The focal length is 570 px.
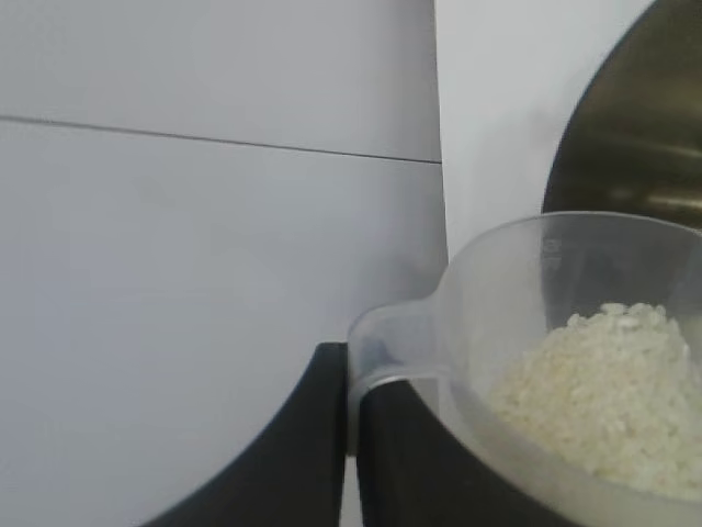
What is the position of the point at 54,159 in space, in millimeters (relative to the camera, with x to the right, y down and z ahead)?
(-228, -66, 425)

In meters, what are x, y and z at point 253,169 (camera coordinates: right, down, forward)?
(-0.090, -0.068, 0.485)

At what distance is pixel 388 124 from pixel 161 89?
8.13 inches

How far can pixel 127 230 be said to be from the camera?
1.423 ft

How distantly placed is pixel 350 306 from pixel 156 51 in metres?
0.269

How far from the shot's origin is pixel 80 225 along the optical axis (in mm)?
422

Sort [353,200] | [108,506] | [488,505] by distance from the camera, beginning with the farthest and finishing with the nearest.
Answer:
[353,200] > [108,506] > [488,505]

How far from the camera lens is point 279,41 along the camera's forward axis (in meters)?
0.515

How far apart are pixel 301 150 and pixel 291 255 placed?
97mm

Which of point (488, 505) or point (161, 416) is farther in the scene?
point (161, 416)

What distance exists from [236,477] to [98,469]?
38.3cm

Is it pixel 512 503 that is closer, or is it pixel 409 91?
pixel 512 503

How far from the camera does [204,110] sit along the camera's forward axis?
479mm

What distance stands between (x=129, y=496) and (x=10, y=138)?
27.2 centimetres

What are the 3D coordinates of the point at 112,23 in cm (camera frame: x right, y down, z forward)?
(-20.0, -18.2, 46.1)

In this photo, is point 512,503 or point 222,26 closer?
point 512,503

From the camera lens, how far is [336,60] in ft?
1.756

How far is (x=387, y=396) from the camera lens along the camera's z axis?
0.307ft

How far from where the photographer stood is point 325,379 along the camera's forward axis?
0.099 metres

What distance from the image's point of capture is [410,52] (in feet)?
1.869

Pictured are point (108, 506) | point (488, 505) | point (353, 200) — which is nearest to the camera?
point (488, 505)

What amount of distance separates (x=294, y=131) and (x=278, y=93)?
1.43 inches

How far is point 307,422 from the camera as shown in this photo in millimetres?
85
